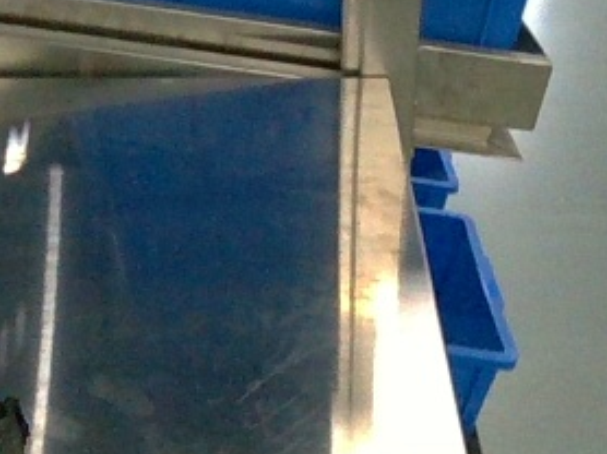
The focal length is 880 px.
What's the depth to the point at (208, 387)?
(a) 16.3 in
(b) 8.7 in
(a) 16.3 in

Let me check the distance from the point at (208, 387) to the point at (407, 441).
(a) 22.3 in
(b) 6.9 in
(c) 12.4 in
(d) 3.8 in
(d) 3.8 in

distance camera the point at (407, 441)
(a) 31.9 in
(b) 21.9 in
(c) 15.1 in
(c) 15.1 in

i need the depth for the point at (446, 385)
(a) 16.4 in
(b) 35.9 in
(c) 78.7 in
(a) 16.4 in

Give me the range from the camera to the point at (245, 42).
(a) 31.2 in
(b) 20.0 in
(a) 31.2 in

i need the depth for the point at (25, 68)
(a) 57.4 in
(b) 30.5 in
(b) 30.5 in

